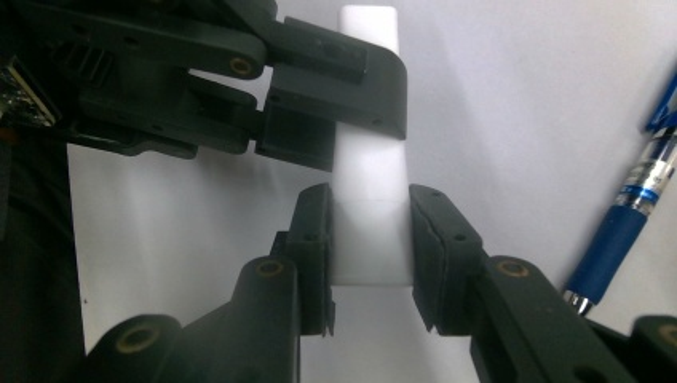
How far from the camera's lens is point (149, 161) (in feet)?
0.55

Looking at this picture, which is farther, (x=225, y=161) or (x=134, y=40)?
(x=225, y=161)

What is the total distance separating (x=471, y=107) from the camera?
0.499 feet

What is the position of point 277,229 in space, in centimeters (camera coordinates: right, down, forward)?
(-2.7, 1.6, 15.4)

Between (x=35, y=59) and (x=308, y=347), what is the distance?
0.13 m

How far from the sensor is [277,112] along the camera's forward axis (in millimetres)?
119

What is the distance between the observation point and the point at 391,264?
0.08m

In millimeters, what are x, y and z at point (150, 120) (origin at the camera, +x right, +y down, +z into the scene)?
(-59, -23, 110)

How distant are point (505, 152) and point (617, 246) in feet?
0.17

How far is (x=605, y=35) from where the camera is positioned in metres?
0.15

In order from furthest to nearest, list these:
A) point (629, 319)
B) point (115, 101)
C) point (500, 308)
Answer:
1. point (629, 319)
2. point (115, 101)
3. point (500, 308)

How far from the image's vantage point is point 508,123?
0.15 m

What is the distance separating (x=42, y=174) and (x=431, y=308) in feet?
1.07

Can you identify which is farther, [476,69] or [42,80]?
[476,69]

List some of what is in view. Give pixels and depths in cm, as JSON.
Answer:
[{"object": "white bar", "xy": [368, 160], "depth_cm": 8.7}, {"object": "blue pen", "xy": [639, 198], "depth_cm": 13.0}]

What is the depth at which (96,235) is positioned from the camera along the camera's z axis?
0.17 metres

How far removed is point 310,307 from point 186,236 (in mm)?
112

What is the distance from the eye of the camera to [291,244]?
6.7 cm
